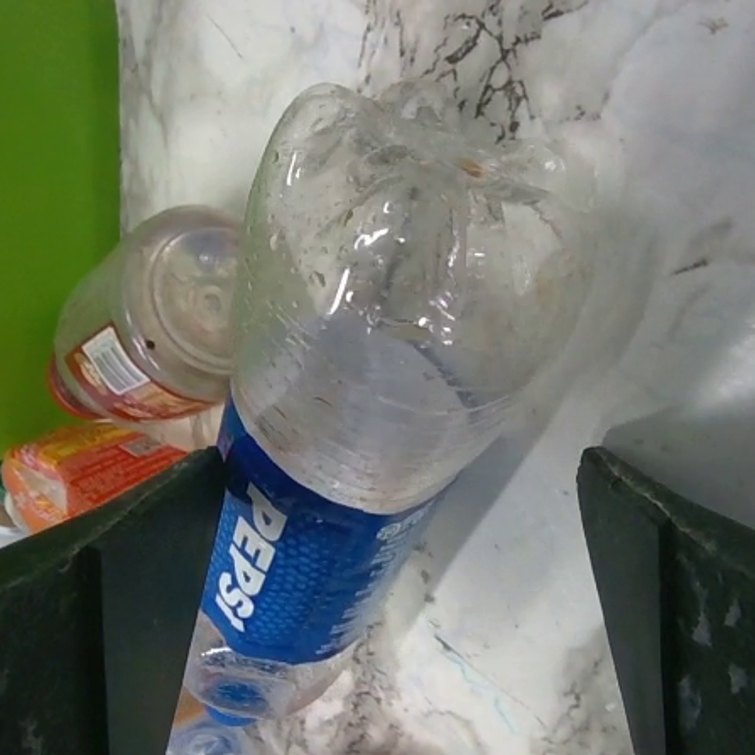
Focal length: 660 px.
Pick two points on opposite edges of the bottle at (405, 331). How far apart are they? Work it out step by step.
Actual span: about 13.4 cm
Edges: (360, 635), (440, 96)
Span in the image = sqrt((440 - 360)^2 + (635 - 96)^2) = 545 px
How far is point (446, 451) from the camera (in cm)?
12.5
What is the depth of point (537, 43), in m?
0.131
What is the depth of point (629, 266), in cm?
13.2
